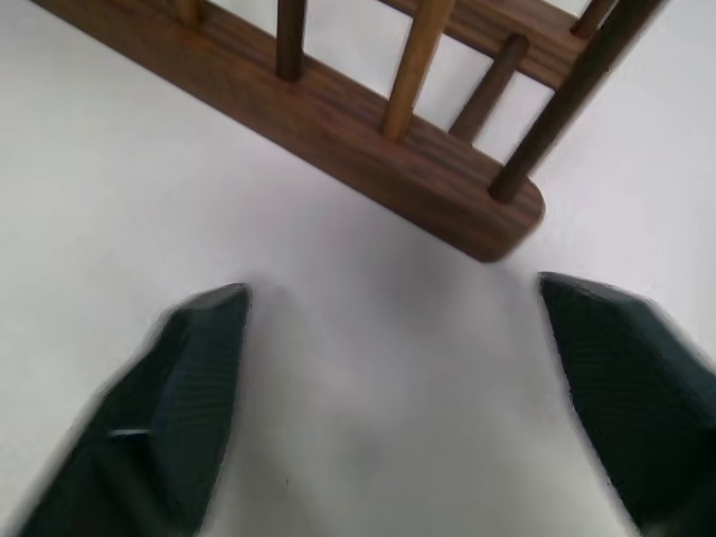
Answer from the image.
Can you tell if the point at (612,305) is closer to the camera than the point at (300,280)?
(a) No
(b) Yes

b

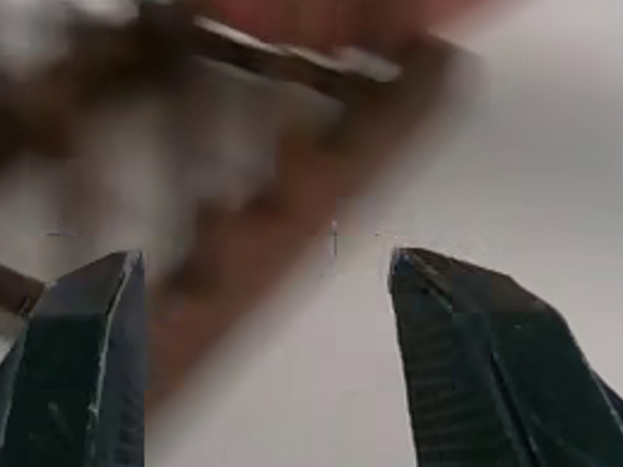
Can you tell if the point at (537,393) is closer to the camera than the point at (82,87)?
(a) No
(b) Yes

b

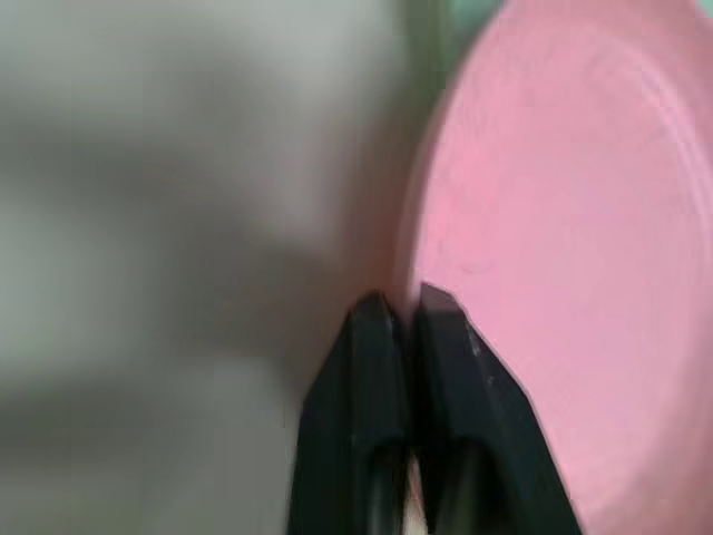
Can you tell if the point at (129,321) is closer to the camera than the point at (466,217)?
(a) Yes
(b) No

a

